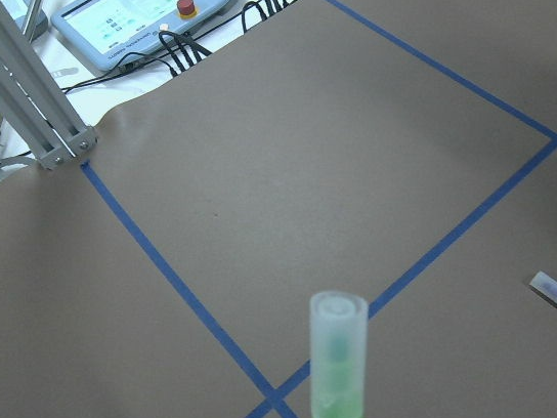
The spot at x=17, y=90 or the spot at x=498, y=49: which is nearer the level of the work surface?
The spot at x=498, y=49.
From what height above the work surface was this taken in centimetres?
41.2 centimetres.
